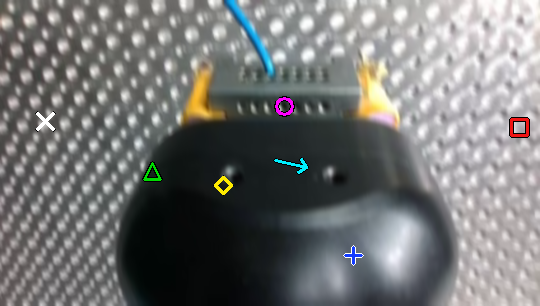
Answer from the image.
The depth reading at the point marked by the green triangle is 80 mm.
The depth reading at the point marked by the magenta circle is 125 mm.
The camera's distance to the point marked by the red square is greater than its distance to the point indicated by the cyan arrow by 195 mm.
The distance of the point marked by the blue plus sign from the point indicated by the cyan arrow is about 19 mm.
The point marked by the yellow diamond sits 71 mm from the camera.
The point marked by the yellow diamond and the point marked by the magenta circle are 60 mm apart.
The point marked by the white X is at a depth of 321 mm.
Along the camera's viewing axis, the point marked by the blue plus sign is 64 mm out.
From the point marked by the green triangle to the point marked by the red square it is 276 mm.
